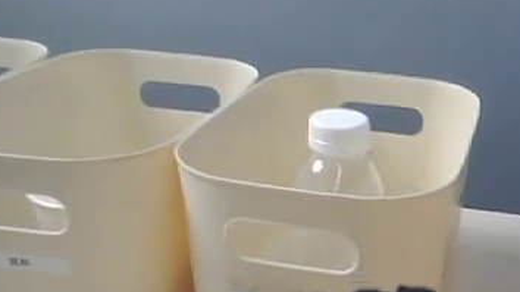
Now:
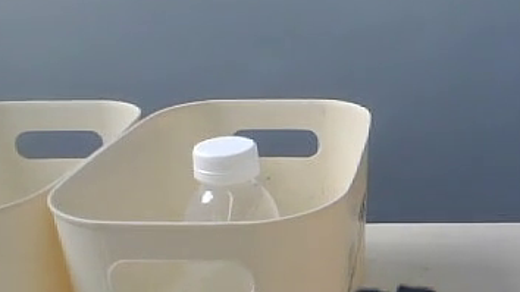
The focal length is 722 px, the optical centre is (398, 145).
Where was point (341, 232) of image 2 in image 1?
[443, 217]
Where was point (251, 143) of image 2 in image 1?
[364, 118]
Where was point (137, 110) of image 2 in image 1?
[254, 72]
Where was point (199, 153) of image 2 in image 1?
[314, 122]
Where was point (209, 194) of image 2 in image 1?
[319, 163]
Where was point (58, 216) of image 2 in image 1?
[182, 168]
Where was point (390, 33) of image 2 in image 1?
[502, 17]
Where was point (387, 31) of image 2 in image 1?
[499, 16]
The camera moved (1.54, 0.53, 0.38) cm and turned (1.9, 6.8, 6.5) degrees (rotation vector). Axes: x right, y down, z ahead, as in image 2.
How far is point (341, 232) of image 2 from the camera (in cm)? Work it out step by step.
Match in image 1: (443, 217)
Lens distortion: small
With the camera's turn undone = (443, 217) rotated by (-1.9, -6.8, -6.5) degrees = (367, 240)
Shift in x = 367 − 341 = 26 px
Pixels from centre = 367 − 398 = -31 px
Depth = (focal length × move right − pixels from centre × move ahead) ÷ shift = (722 × 1.54 − (-31) × 0.38) ÷ 26 = (1111.88 − (-11.78)) ÷ 26 = 1123.66 ÷ 26 = 43.2 cm
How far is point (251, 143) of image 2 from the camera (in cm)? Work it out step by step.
Match in image 1: (364, 118)
Lens distortion: small
With the camera's turn undone = (364, 118) rotated by (-1.9, -6.8, -6.5) degrees = (276, 151)
Shift in x = 276 − 251 = 25 px
Pixels from centre = 276 − 398 = -122 px
Depth = (focal length × move right − pixels from centre × move ahead) ÷ shift = (722 × 1.54 − (-122) × 0.38) ÷ 25 = (1111.88 − (-46.36)) ÷ 25 = 1158.24 ÷ 25 = 46.3 cm
